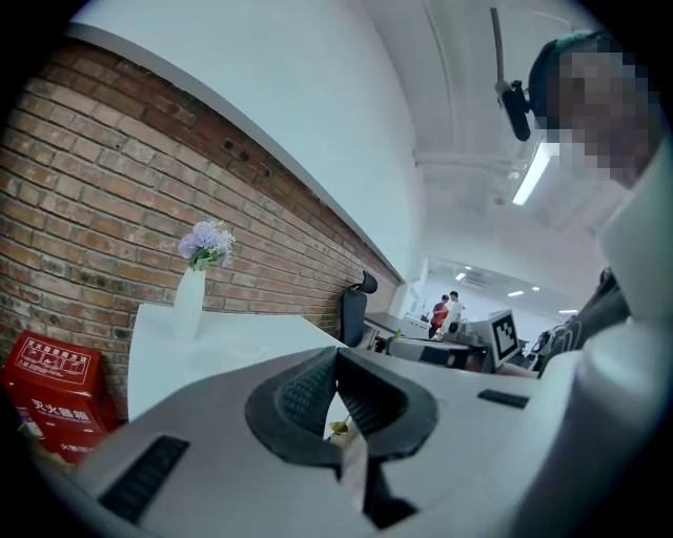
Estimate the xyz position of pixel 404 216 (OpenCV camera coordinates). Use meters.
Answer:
(0.834, -0.652, 1.829)

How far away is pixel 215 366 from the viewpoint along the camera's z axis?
31.3 cm

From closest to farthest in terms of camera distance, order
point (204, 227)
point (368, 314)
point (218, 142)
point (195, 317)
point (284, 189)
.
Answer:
1. point (204, 227)
2. point (195, 317)
3. point (218, 142)
4. point (284, 189)
5. point (368, 314)

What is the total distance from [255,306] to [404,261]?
221.0cm

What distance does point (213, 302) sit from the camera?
0.558 m

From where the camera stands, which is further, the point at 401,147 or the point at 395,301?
the point at 395,301

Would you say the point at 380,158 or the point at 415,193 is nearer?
the point at 380,158

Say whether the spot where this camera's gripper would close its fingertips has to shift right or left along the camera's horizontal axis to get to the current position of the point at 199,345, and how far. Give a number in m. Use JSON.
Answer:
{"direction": "left", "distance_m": 0.405}

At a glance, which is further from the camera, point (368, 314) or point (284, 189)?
point (368, 314)

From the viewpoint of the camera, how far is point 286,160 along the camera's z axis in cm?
56.1

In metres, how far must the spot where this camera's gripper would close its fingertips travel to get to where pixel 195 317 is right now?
0.442

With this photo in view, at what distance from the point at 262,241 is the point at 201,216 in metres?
0.276

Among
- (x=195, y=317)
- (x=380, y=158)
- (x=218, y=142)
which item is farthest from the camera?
(x=380, y=158)

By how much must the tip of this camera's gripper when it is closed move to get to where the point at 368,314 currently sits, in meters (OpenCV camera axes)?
(0.393, 0.522, 1.841)

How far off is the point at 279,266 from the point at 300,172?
1.518 ft

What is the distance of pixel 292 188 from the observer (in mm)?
727

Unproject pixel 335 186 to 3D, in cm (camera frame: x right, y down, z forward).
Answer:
(-0.5, -42.8, 76.2)

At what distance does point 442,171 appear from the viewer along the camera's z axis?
1.974 metres

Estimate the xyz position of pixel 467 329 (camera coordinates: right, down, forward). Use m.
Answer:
(0.190, 0.088, 0.186)

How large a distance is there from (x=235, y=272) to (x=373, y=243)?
1.045 metres

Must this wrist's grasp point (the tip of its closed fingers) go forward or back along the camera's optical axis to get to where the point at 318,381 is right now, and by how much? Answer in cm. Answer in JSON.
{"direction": "back", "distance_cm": 2.8}

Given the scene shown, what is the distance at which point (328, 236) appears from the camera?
1042mm

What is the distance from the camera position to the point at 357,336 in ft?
4.575

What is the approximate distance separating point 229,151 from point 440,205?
3584mm

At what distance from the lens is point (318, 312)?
1.163 m

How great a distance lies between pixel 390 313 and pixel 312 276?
2.589 meters

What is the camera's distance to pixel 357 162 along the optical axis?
0.838 m
